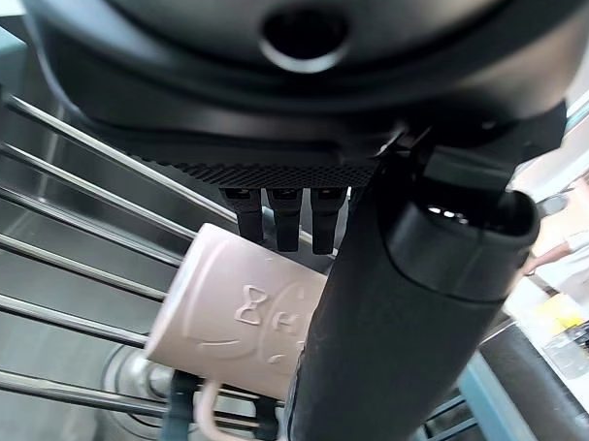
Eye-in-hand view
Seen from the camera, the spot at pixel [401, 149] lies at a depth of 5.9 cm.
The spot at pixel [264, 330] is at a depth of 12.2 cm.
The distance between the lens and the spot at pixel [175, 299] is 12.1 cm.
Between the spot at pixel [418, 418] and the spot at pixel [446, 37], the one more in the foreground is the spot at pixel [446, 37].
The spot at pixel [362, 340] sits 6.7 cm from the camera.
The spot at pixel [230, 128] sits 5.3 cm from the camera.
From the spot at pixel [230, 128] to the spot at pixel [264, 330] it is 9.4 cm.
